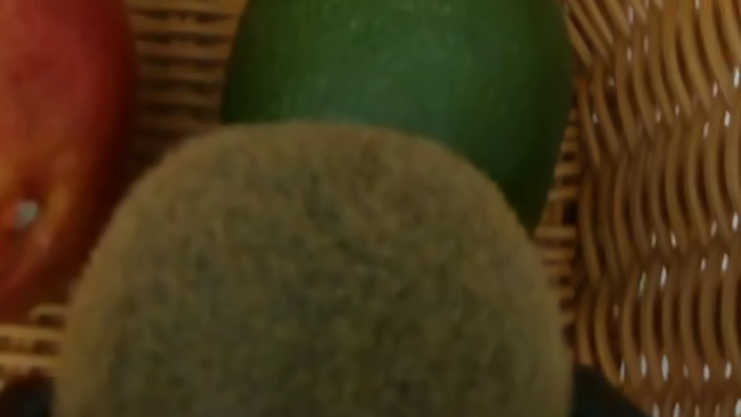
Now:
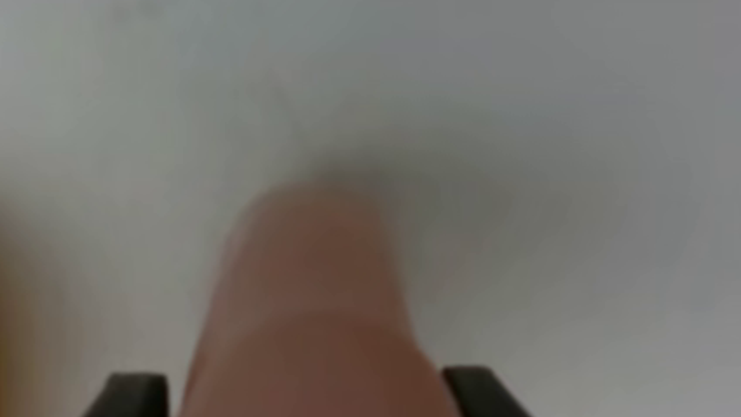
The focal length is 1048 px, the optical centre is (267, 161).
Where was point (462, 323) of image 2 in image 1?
out of view
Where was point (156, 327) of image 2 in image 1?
out of view
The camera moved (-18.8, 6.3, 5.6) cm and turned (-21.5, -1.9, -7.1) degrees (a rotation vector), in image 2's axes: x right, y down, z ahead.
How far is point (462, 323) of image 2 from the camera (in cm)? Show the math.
Same point in image 1: out of view, so can't triangulate
Estimated depth: about 19.6 cm
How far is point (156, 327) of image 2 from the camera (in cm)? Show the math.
Same point in image 1: out of view, so can't triangulate
Estimated depth: about 19.9 cm
